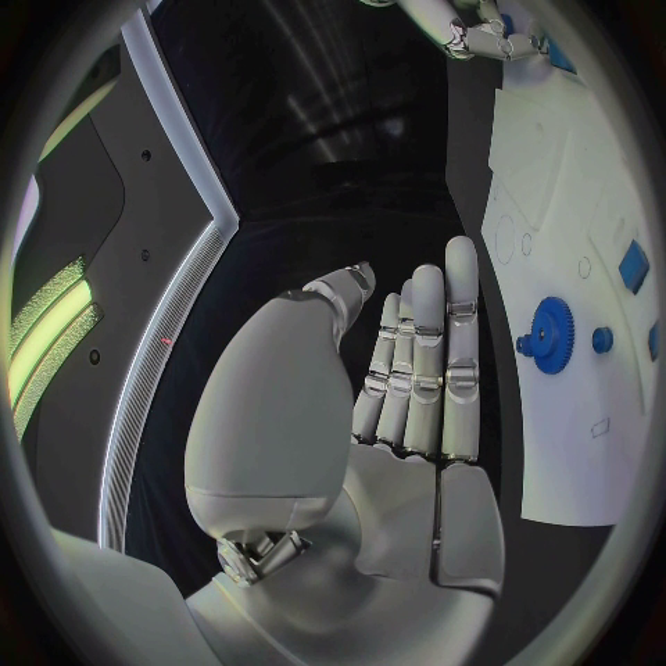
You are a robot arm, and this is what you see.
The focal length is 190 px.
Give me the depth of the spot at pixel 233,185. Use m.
I'd say 1.217m.
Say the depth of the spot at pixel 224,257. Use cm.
About 130.6cm from the camera.
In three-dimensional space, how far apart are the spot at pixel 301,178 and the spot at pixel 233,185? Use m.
I'd say 0.586m.
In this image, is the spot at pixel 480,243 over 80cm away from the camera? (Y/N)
N
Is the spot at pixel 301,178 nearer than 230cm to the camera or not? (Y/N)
Y
